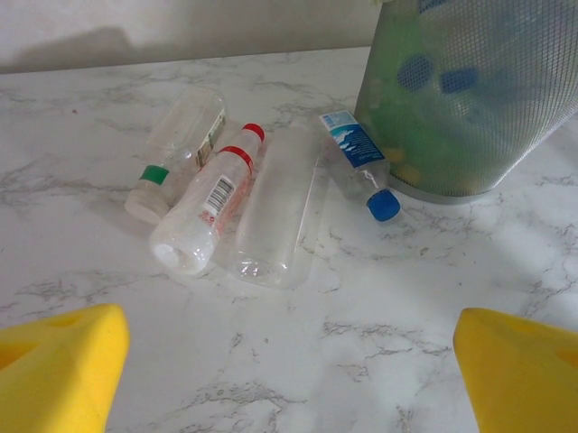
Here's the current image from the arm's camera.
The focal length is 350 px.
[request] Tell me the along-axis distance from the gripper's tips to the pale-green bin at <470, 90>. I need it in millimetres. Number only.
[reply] 263
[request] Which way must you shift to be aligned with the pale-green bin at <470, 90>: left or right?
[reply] right
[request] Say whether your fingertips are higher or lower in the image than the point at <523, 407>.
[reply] higher
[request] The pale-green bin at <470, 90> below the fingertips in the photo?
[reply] no
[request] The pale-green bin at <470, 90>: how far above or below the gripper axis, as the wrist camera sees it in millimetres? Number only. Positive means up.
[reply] 15
